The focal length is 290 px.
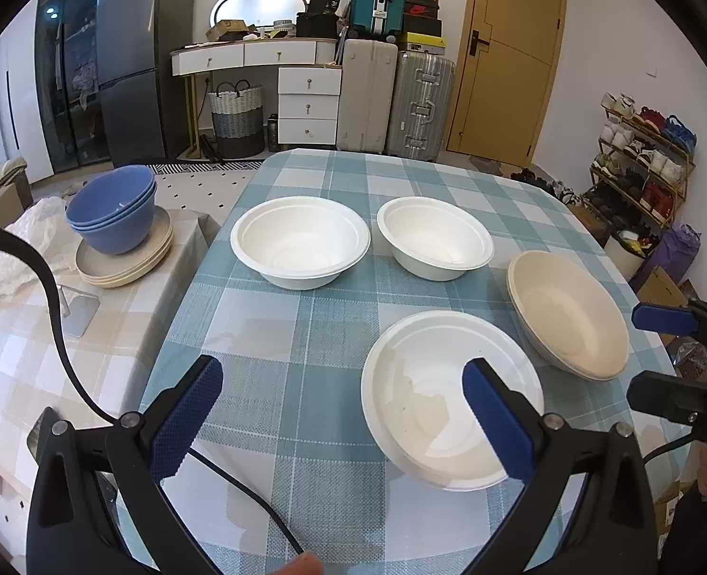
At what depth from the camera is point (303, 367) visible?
0.847ft

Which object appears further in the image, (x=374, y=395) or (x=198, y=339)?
(x=198, y=339)

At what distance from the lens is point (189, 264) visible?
1.673ft

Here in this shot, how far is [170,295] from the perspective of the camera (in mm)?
429

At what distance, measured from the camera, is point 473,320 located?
258 millimetres

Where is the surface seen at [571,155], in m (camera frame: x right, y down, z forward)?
(2.124, -1.231, 1.999)

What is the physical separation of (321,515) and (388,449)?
8.0 cm

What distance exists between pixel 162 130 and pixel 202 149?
1.406 feet

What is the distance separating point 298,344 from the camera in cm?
27.5

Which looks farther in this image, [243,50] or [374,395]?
[243,50]

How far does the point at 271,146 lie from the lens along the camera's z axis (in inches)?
76.48

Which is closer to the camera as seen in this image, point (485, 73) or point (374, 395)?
point (374, 395)

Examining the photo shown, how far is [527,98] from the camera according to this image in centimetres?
210.2

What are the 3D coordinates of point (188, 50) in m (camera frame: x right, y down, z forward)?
(-1.104, -1.592, 1.225)

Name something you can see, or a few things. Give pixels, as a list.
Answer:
- shoe rack [642,166]

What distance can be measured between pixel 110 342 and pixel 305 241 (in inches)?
13.86

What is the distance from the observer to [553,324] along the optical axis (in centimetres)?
33.2

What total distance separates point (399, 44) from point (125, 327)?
2188mm
